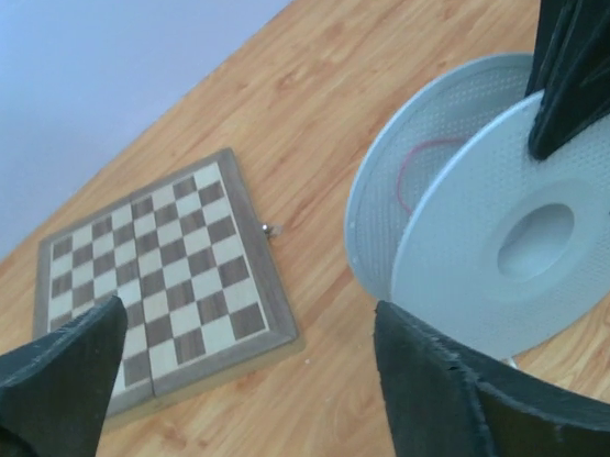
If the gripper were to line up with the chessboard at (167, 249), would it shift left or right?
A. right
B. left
B. left

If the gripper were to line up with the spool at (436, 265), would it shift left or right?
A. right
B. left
A. right

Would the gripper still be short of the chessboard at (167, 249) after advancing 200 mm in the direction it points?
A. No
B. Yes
B. Yes

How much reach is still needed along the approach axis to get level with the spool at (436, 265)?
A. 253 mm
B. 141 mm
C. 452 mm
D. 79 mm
D. 79 mm

